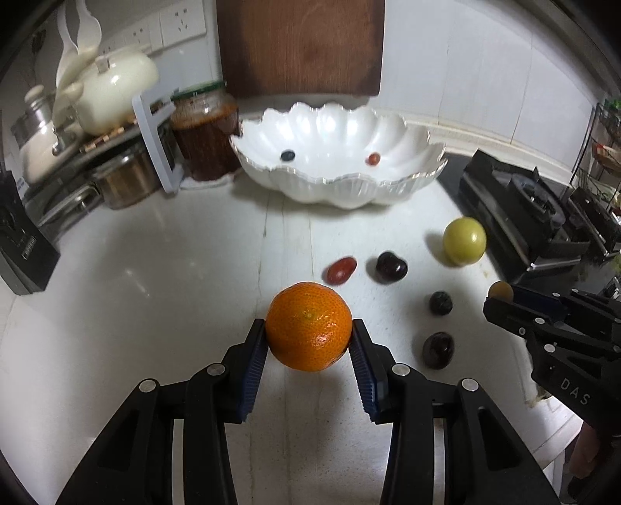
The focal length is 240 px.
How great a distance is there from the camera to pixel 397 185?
0.666 feet

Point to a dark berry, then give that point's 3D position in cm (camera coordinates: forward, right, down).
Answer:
(287,155), at (32.9, -2.8, -15.9)

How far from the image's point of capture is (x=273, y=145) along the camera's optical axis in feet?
1.10

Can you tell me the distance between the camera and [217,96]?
24.4 cm

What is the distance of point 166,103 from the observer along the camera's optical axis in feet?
0.84

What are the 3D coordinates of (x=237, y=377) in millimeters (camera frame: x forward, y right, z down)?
(72, -24, 39)

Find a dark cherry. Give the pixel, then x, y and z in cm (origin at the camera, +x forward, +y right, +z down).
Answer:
(391, 267), at (19.3, 7.1, 0.3)

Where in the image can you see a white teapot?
(117, 86)

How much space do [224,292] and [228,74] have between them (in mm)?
357

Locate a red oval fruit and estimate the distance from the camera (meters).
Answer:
(342, 270), 0.201 meters

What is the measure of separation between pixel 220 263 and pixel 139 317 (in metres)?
0.10

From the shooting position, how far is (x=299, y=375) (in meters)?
0.16

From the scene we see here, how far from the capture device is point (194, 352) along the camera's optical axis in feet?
0.56

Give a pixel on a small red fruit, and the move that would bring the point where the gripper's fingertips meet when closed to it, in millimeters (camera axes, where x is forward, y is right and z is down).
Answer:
(373, 158), offset (185, 98, -187)

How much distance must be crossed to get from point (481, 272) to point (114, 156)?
495 millimetres

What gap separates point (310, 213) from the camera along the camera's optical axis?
27.1 cm

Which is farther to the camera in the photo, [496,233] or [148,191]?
[148,191]

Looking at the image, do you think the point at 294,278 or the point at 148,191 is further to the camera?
the point at 148,191

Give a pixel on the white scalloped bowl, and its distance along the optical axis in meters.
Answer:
[349,190], 0.205 meters

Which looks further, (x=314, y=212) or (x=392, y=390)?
(x=314, y=212)

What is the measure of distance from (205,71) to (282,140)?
21.5 centimetres

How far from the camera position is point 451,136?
395 millimetres

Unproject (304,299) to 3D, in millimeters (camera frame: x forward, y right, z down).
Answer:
(108, -1, 16)
